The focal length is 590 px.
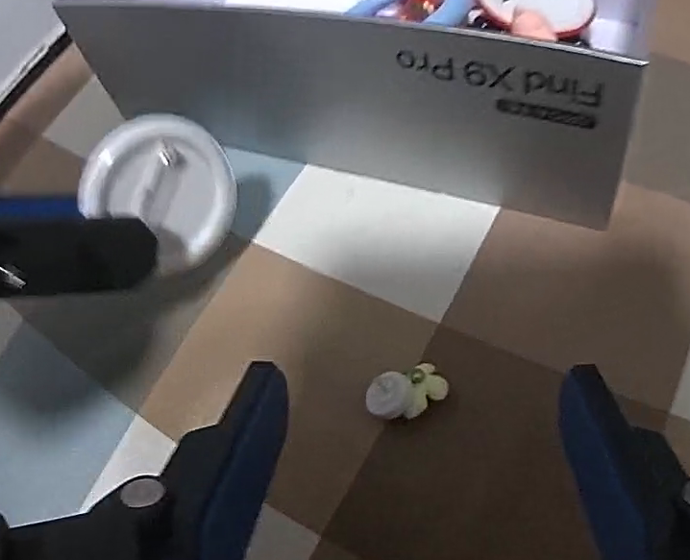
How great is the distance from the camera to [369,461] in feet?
0.460

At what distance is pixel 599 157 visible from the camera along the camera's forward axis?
128mm

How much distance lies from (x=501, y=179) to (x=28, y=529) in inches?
5.34

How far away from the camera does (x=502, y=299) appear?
0.152 m

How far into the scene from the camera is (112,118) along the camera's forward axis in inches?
8.81

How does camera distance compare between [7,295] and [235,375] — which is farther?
[235,375]

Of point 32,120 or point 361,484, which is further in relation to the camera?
point 32,120

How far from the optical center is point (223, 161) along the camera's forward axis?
0.150 meters

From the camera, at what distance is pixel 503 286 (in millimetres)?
153

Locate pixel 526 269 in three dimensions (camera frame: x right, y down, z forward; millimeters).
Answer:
(48, -2, 154)

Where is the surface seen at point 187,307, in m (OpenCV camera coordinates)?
(-0.047, 0.009, 0.173)

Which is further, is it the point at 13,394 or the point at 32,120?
the point at 32,120

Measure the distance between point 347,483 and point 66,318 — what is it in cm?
10.8

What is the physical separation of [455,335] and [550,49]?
0.247 feet

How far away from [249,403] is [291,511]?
1.91 inches

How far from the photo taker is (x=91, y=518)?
7.5 cm

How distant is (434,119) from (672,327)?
0.081 metres

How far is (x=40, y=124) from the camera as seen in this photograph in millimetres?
235

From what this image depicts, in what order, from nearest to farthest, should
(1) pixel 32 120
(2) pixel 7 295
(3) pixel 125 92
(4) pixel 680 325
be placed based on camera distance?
(2) pixel 7 295
(4) pixel 680 325
(3) pixel 125 92
(1) pixel 32 120

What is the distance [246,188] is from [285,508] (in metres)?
0.101

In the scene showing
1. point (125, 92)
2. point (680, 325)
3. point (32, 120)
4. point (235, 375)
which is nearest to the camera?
point (680, 325)

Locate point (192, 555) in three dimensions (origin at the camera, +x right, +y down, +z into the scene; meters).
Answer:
(-0.022, 0.038, 0.073)

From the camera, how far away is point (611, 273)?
147 millimetres
